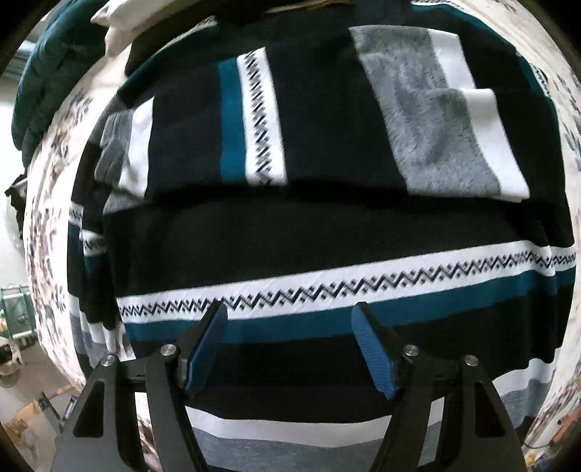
Prompt: How far off is the spot at pixel (137, 297) from the striped sweater at pixel (326, 225)? Tell me briefly.
Response: Roughly 14.1 cm in a straight line.

Prompt: If I'm looking through this camera, how far away is the striped sweater at pixel (326, 225)? Answer in a sentence.
Response: The camera is 11.7 cm from the striped sweater at pixel (326, 225).

Prompt: Check: the spot at pixel (169, 142) nearer than 30 cm to camera?
Response: Yep

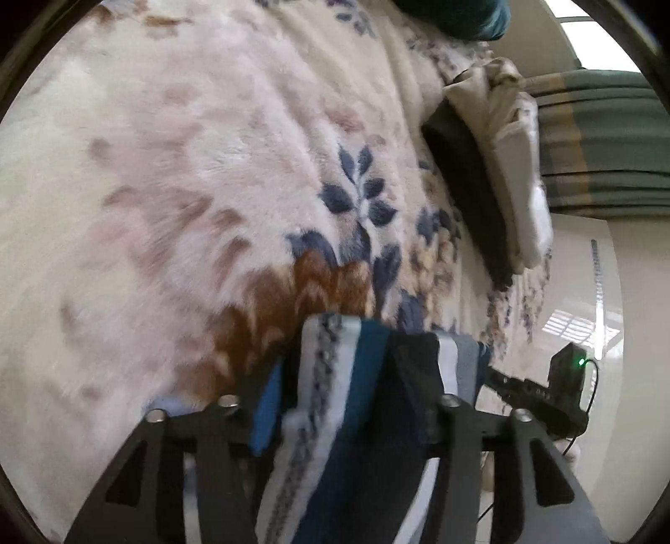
Prompt: How far off is the spot at pixel (215, 460) from the spot at pixel (189, 439)? Tell me briefly.
Response: Roughly 1.3 cm in a straight line.

Prompt: If I'm looking through this camera, how far away is the spot at pixel (215, 460)? Answer in a sentence.
Response: The camera is 4.7 cm from the spot at pixel (215, 460).

Prompt: Check: the spot at pixel (189, 439) nearer than 2.1 cm to camera?
Response: Nope

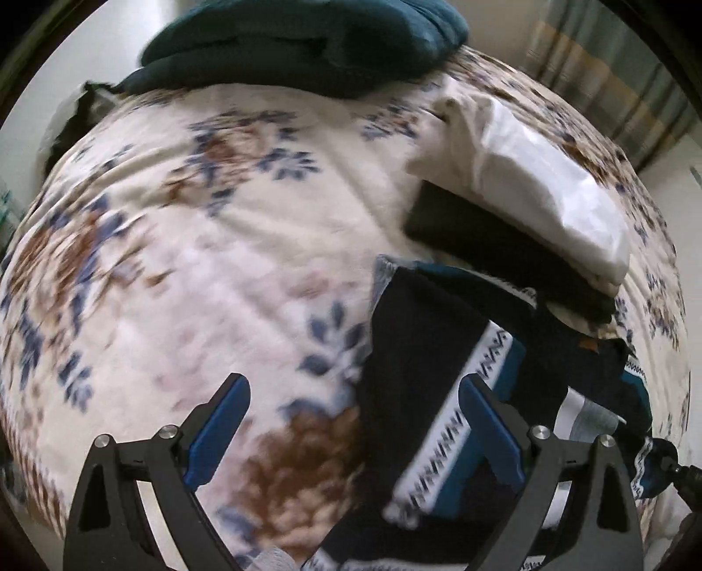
Prompt: How far off is the spot at pixel (265, 287) from the spot at pixel (258, 355)? Tell me briefly.
Response: Roughly 6.5 cm in a straight line.

Prompt: If I'm looking through this camera, how far away is the spot at pixel (200, 457)? Answer in a sentence.
Response: The camera is 6.1 cm from the spot at pixel (200, 457).

Prompt: Check: the spot at pixel (258, 355) nearer than 37 cm to camera?
Response: Yep

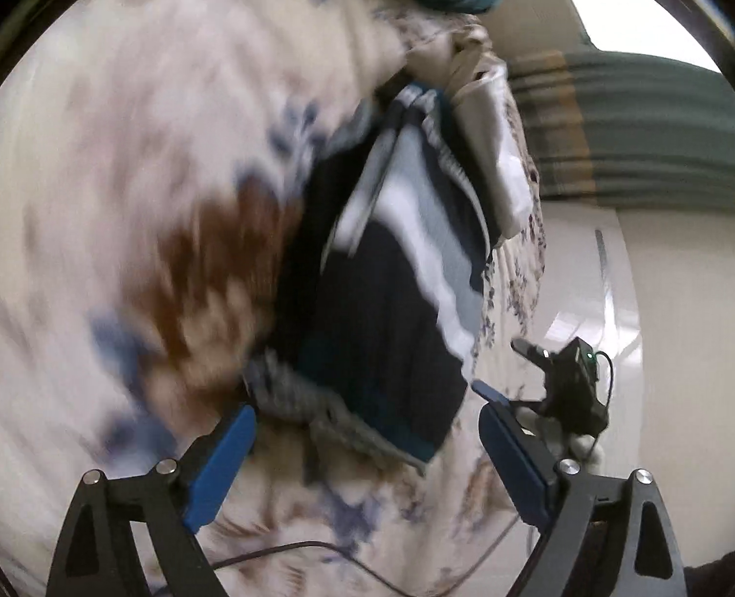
Prompt: How far off is the spot at pixel (153, 356) from the spot at pixel (183, 315)? Tell me briefly.
Response: Roughly 3.4 cm in a straight line.

Prompt: If I'm looking through this camera, how far away is the spot at pixel (183, 315)? Answer in a sentence.
Response: The camera is 16.9 cm from the spot at pixel (183, 315).

Prompt: Check: the spot at pixel (303, 139) nearer than 40 cm to camera?
Response: Yep

